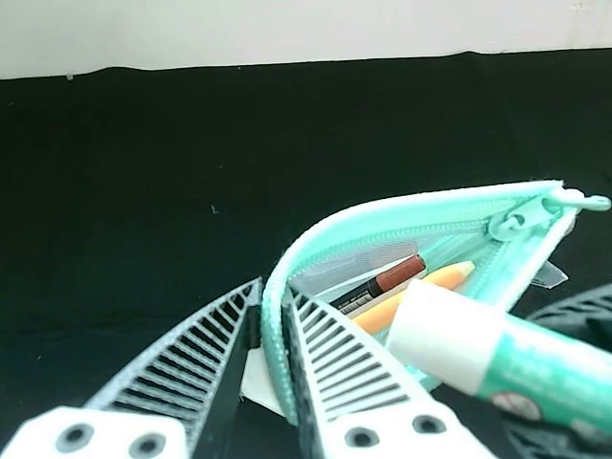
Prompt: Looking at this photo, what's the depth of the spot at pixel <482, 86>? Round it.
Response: 47 cm

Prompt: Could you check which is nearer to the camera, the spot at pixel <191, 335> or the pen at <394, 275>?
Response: The spot at pixel <191, 335>

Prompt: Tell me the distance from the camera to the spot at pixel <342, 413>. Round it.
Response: 8 cm

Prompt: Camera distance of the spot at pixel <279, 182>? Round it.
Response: 40 cm

